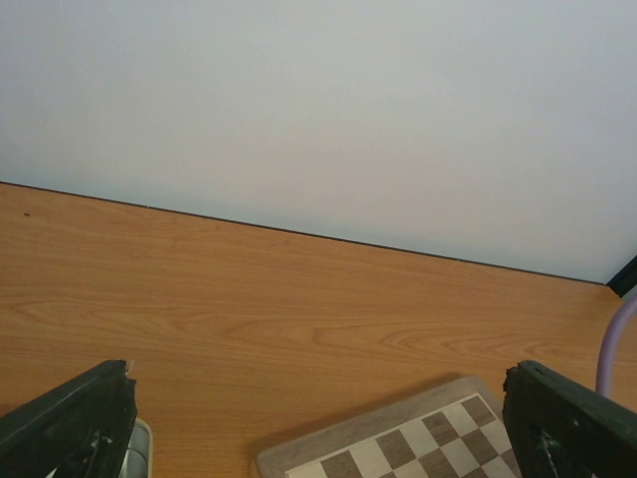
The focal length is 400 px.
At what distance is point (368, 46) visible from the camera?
487 mm

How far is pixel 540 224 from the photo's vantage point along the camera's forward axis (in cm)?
72.6

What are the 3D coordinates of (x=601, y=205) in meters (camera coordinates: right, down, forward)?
(0.513, -0.060, 0.719)

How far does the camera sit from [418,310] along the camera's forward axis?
571 millimetres

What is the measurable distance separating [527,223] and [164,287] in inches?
24.41

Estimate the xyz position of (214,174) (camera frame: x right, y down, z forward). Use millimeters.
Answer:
(-148, -92, 564)

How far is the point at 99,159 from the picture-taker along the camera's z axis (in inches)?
20.65

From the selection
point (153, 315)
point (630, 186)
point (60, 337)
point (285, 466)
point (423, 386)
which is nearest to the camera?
point (285, 466)

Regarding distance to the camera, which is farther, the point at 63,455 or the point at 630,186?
the point at 630,186

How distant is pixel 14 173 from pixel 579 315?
911 millimetres

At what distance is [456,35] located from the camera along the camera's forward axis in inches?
19.46

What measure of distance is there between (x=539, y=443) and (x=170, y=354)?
14.78 inches

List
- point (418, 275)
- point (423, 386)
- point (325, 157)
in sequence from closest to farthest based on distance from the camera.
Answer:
point (423, 386)
point (325, 157)
point (418, 275)

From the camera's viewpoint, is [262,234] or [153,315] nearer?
[153,315]

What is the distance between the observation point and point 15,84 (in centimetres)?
45.4

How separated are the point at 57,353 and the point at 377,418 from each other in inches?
12.04

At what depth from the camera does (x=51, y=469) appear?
6.7cm

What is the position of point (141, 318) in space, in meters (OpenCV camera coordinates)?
(-0.186, 0.084, 0.415)

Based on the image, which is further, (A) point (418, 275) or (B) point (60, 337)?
(A) point (418, 275)

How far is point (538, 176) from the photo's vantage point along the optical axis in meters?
0.65

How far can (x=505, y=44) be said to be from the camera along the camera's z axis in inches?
20.12

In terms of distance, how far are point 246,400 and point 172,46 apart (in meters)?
0.40

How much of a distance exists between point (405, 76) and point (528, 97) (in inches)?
7.47
